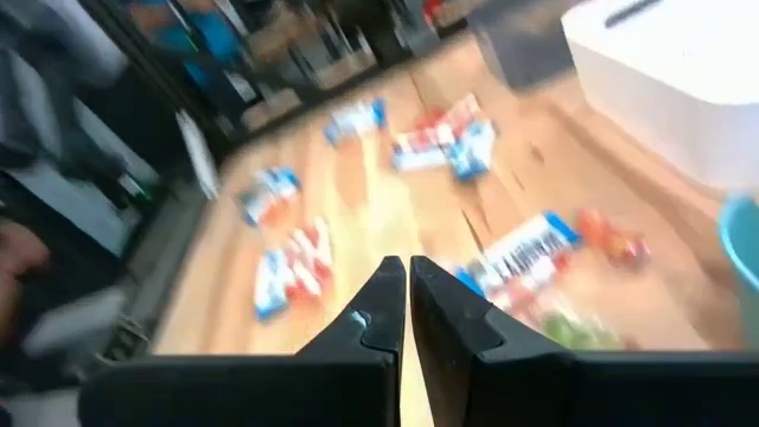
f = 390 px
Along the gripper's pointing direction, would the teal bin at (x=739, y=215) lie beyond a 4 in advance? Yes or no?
No
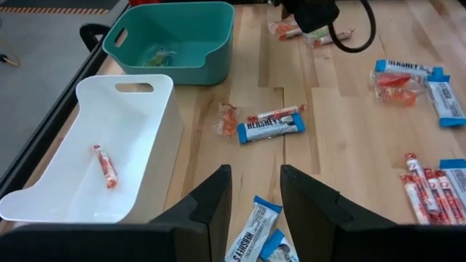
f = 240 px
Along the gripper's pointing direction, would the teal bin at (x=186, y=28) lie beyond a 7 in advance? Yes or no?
Yes
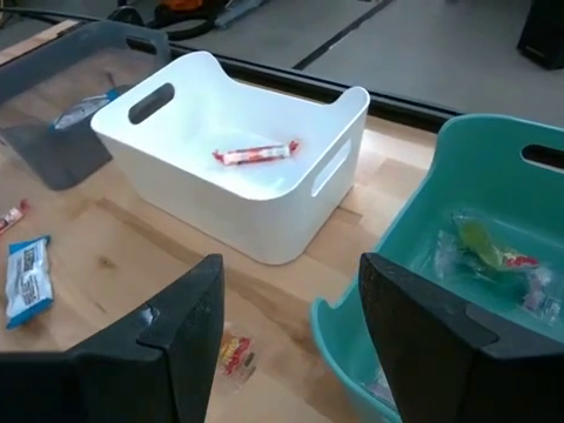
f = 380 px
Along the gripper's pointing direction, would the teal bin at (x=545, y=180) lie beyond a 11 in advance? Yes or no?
No
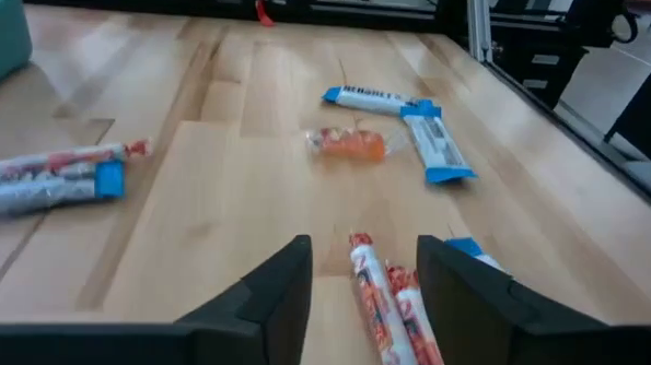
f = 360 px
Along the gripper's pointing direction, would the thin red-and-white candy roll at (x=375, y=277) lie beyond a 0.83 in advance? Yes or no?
Yes
